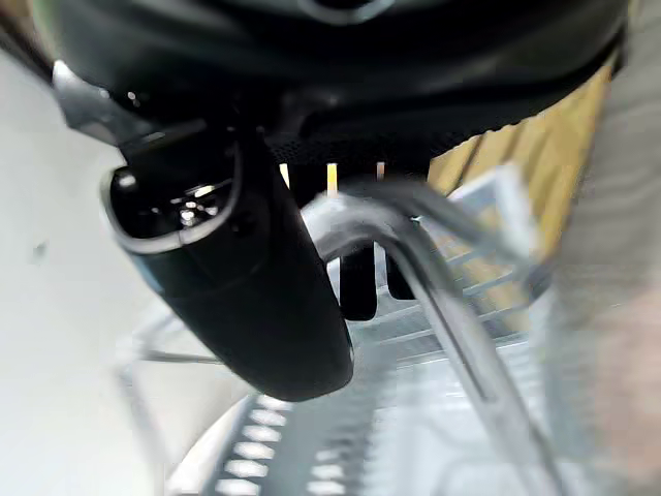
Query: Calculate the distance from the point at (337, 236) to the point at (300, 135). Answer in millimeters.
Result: 34
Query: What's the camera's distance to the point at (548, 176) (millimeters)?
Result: 731
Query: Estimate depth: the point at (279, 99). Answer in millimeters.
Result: 52
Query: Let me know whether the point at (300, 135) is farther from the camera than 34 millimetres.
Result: Yes
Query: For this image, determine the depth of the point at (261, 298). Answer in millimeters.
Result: 61
